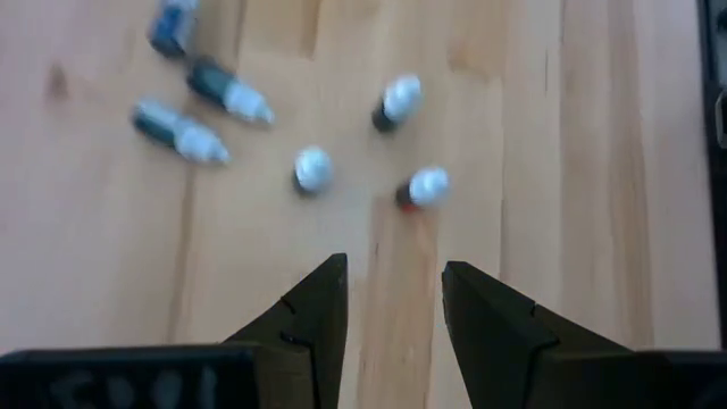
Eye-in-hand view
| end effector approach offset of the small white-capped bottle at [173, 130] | 3.4 inches |
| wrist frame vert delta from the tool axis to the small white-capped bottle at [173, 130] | up by 1.2 inches |
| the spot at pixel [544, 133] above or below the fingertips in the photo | above |
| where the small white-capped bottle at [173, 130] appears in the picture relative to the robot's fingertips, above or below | above |
